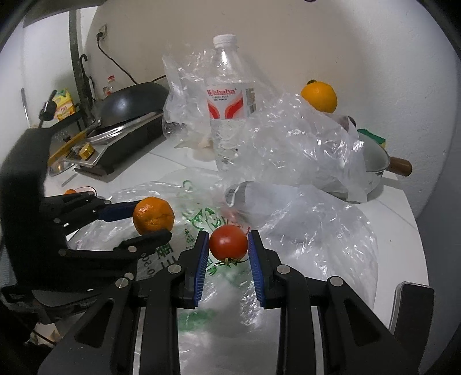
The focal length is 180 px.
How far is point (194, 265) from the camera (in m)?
0.083
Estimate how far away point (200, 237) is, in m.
0.111
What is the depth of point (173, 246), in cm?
20.3
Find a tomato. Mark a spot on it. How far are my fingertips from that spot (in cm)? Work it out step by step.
Where the fingertips would meet: pixel (229, 237), depth ≈ 12.9 cm
Tomato: pixel (228, 241), depth ≈ 11.4 cm
Ahead = object depth - fingertip depth = 11.4 - 12.9 = -1.5 cm
Right of the fingertips ≈ -0.1 cm
Down from the fingertips ≈ -0.2 cm
Distance = √(ahead² + right² + down²) = √((-1.5)² + (-0.1)² + (-0.2)²) = 1.5 cm
